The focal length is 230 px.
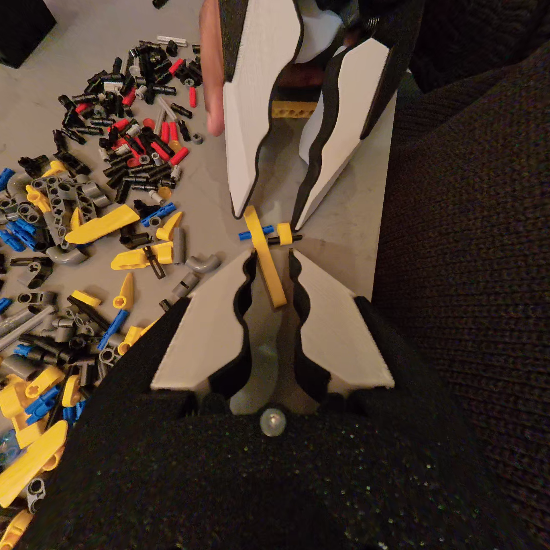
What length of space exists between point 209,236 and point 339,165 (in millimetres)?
93

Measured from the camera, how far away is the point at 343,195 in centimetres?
17.3

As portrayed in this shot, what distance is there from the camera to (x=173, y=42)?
0.185m

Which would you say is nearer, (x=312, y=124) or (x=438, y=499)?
(x=438, y=499)

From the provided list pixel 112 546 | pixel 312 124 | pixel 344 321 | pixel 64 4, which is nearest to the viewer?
pixel 112 546

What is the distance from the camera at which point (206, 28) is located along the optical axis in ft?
0.385

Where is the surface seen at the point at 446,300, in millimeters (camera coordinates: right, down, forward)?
(92, 14, 123)

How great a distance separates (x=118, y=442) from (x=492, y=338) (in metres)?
0.144

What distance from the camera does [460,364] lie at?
0.113 m

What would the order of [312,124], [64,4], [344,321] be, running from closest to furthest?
[344,321] → [312,124] → [64,4]

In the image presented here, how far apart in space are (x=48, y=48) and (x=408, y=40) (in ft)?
0.860

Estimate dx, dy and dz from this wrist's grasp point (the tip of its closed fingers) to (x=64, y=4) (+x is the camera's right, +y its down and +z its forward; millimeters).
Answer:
(-177, -213, 42)

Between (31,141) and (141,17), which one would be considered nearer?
(31,141)

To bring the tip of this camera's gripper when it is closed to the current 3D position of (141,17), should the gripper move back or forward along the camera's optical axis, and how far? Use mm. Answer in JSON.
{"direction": "forward", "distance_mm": 46}

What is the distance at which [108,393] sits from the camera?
61mm

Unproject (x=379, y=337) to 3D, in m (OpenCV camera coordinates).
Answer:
(0.035, 0.021, 0.078)

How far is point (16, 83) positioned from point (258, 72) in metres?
0.203

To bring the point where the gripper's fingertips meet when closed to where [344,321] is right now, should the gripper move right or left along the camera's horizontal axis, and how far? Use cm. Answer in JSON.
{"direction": "right", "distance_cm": 2.5}

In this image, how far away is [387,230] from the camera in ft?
0.538

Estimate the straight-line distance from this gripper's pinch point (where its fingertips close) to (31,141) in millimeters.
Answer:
188

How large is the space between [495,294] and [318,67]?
174 millimetres

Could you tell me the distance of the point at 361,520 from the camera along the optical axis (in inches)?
1.54

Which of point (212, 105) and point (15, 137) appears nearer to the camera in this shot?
point (212, 105)

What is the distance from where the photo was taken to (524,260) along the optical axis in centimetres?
10.1

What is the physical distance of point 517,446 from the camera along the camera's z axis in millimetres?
92

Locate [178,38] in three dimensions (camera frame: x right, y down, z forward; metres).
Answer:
(-0.082, -0.201, 0.196)

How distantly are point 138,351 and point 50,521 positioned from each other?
3.7cm
